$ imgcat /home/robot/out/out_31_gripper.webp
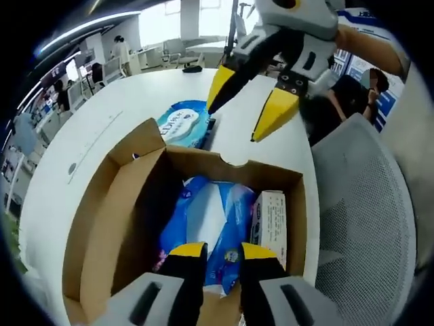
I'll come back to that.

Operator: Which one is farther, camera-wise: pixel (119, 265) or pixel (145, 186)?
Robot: Pixel (145, 186).
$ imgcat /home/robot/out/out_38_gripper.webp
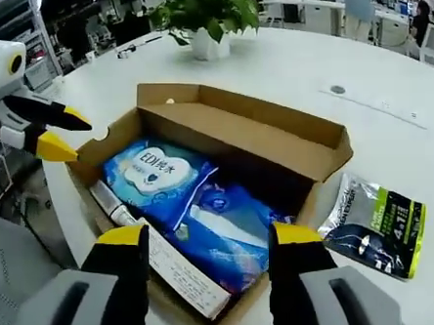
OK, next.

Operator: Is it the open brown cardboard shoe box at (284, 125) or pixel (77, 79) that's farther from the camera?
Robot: Pixel (77, 79).
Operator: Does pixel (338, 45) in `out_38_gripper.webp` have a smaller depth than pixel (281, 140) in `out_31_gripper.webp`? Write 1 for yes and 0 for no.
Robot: 0
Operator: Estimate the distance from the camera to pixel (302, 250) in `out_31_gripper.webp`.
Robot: About 9.9 centimetres.
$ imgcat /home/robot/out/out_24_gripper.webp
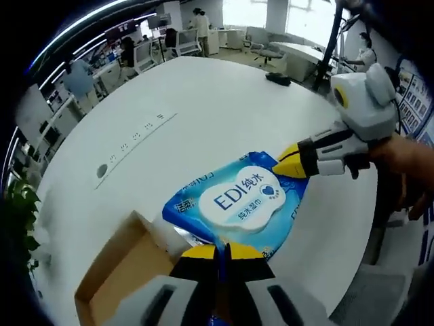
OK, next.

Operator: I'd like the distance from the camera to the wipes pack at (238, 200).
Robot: About 14.1 centimetres.
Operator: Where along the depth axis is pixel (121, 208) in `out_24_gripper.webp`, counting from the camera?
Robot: About 22.4 centimetres.
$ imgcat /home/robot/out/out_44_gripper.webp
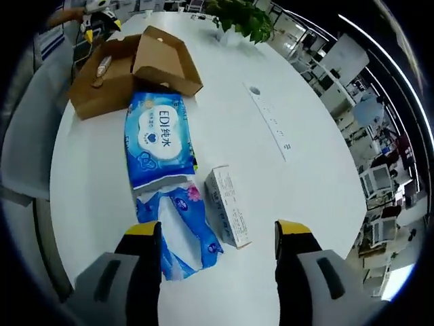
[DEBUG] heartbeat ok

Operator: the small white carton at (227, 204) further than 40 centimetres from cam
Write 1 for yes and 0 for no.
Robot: 0
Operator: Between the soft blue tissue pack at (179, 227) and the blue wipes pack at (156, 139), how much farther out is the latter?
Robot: About 5.7 centimetres.
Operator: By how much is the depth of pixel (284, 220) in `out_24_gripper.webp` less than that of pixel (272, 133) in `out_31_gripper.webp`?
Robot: 15.8 centimetres.
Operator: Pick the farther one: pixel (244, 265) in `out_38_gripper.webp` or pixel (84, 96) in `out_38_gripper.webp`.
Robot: Pixel (84, 96) in `out_38_gripper.webp`.
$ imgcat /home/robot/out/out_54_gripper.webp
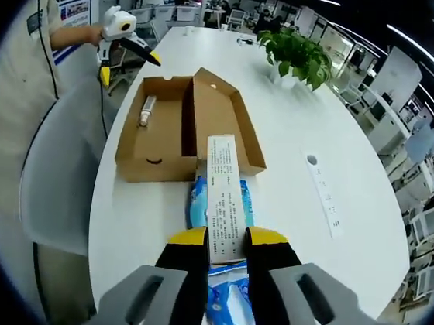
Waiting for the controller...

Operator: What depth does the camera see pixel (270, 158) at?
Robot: About 42.2 centimetres.
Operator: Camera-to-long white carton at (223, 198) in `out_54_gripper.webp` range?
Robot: About 12.5 centimetres.
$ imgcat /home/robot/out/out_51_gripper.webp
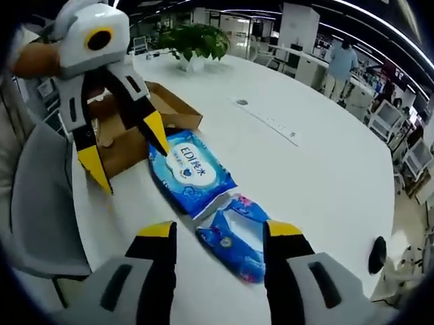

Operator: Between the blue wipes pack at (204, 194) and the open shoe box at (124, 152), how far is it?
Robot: About 19.1 centimetres.
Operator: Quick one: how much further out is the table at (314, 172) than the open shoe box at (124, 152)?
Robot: About 4.7 centimetres.
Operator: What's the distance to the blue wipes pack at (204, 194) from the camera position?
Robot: About 24.1 centimetres.
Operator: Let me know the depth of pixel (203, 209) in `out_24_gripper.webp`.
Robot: About 12.9 centimetres.
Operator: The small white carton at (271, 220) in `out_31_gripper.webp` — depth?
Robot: About 13.2 centimetres.
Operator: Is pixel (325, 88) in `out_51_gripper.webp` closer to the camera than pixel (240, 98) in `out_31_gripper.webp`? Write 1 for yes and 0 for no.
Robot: 0
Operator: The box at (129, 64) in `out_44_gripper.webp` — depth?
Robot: About 31.9 centimetres.
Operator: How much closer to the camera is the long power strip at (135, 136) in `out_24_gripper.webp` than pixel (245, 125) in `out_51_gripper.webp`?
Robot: 11.3 centimetres.
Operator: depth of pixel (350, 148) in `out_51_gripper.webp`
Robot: About 39.5 centimetres.
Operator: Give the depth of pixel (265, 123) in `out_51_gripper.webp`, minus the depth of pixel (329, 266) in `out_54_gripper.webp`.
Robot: 17.0 centimetres.
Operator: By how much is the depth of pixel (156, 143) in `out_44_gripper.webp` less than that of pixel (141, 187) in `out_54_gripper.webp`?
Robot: 10.9 centimetres.
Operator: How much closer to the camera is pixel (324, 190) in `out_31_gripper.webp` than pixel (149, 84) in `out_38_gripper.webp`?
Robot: 8.1 centimetres.
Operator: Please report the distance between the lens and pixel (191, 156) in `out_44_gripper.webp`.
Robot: About 22.7 centimetres.
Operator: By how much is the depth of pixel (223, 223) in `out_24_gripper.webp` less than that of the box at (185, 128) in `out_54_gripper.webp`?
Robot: 30.5 centimetres.
